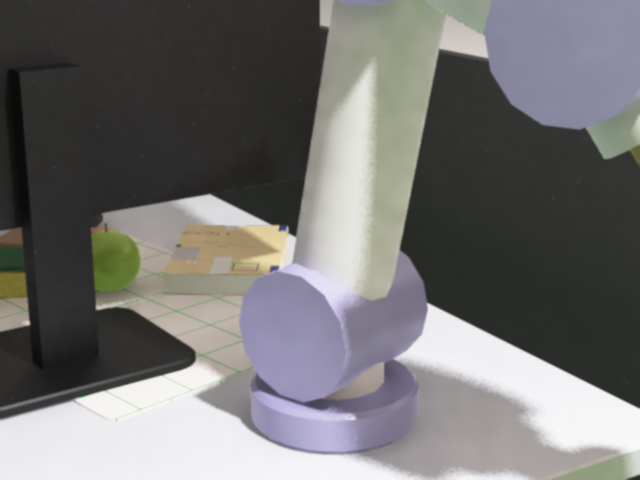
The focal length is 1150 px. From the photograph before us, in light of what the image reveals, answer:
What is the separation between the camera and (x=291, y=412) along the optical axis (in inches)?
35.94

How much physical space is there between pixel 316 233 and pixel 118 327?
13.14 inches

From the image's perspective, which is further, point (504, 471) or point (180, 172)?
point (180, 172)

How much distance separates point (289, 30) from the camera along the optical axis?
1138mm

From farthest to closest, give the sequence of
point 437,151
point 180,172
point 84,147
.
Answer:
1. point 437,151
2. point 180,172
3. point 84,147

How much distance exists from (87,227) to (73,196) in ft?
0.107

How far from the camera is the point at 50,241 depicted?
1.016 metres

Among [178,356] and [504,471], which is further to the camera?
[178,356]

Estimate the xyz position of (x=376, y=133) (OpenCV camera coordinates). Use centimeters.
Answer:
(4.1, -7.8, 84.4)

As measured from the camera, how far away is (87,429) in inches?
37.67

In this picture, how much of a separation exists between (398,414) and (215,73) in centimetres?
38.4

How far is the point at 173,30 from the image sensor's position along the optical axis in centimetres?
106.5

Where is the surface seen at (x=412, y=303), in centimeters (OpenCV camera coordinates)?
(7.6, 5.2, 94.7)

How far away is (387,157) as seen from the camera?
85.5 centimetres

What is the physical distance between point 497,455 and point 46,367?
413 mm

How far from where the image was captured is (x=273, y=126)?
3.790ft

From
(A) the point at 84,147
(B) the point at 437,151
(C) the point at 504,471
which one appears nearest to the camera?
(C) the point at 504,471

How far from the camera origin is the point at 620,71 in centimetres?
65.6

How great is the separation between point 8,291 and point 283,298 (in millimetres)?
462

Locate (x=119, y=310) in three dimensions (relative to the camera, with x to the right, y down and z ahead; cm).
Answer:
(-20.6, 7.3, 118.7)

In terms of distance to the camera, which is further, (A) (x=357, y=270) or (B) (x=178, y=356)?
(B) (x=178, y=356)

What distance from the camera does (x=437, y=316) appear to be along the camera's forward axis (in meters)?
1.203

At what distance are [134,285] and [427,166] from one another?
42.1cm
